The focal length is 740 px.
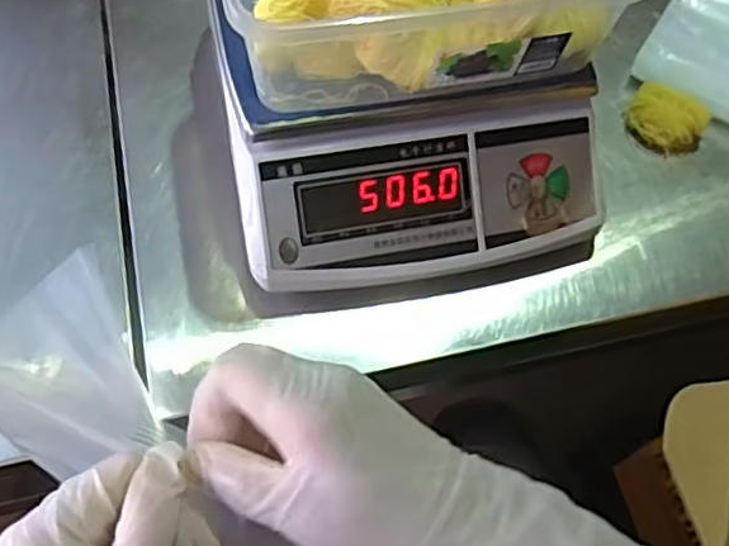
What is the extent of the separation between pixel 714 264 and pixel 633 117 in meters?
0.143

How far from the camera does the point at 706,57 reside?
2.286 ft

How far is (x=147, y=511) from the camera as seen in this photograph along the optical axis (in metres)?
0.285

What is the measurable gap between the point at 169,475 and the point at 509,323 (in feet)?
1.109

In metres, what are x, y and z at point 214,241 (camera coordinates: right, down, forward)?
(-0.117, -0.026, 0.580)

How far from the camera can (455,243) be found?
1.817 feet

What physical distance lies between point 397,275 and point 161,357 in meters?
0.180

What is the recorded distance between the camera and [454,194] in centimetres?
54.4

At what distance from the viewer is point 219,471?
0.297 meters

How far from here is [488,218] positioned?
0.551m

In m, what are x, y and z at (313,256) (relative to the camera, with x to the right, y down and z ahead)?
(-0.037, -0.013, 0.534)

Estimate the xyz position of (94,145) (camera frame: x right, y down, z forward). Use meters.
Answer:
(-0.227, -0.108, 0.610)

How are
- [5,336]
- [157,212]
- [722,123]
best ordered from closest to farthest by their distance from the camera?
[5,336]
[157,212]
[722,123]

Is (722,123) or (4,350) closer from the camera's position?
(4,350)

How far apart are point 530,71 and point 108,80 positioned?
0.370 meters

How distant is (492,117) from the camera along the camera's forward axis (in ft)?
1.751

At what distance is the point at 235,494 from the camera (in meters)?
0.293

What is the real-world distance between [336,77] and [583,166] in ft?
0.654

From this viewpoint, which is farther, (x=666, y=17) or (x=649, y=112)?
(x=666, y=17)

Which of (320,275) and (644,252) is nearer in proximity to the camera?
(320,275)

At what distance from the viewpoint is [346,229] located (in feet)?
1.755

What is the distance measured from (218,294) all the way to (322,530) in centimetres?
30.4

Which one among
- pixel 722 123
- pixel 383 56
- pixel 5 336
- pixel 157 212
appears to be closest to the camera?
pixel 383 56
